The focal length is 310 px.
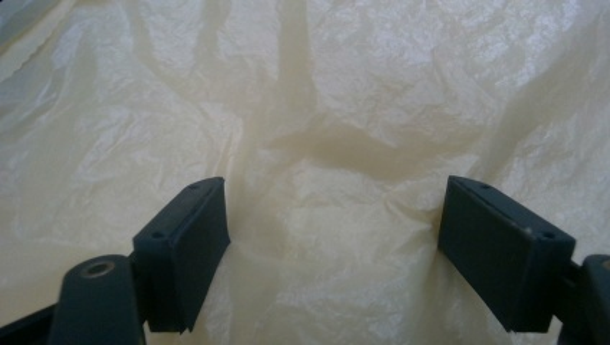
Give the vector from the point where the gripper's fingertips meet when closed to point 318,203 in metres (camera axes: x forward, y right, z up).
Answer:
(0.003, -0.004, -0.005)

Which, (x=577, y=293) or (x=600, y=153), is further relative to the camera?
(x=600, y=153)

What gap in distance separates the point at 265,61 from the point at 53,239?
115mm

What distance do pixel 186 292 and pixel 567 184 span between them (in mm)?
148

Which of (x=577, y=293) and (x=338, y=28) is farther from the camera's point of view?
(x=338, y=28)

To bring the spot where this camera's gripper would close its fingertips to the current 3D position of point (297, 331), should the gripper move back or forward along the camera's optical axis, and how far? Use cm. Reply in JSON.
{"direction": "back", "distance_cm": 2.1}

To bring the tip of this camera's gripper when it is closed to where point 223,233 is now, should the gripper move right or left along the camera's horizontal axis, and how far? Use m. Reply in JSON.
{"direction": "left", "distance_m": 0.035}

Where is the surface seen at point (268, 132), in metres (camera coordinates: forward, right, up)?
(0.130, -0.015, 0.016)

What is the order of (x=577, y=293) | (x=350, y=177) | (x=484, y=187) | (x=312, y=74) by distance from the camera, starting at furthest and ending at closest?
(x=312, y=74) > (x=350, y=177) > (x=484, y=187) > (x=577, y=293)

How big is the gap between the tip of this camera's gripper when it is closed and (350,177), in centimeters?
1.4

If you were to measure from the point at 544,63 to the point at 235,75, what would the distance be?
0.146 m

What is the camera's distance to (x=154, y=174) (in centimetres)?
12.3

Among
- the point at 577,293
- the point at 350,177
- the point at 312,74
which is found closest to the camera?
the point at 577,293

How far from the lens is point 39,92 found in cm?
15.3

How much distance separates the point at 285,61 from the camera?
15.3 centimetres

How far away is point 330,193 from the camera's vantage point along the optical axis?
0.387 feet

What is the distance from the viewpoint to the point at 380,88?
140mm

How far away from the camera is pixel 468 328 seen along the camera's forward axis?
0.311 feet

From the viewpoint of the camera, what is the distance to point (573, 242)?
6.6 cm

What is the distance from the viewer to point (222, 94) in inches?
5.96

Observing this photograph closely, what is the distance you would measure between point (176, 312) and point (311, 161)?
2.82 inches

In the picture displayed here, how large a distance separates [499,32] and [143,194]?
0.588 feet

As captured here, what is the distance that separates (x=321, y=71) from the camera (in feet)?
0.486

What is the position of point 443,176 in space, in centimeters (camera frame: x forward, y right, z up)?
(11.5, 5.1, -0.1)

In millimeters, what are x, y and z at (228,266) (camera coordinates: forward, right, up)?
(105, -26, -32)

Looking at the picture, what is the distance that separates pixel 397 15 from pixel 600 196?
0.120 metres

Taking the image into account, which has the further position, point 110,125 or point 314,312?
point 110,125
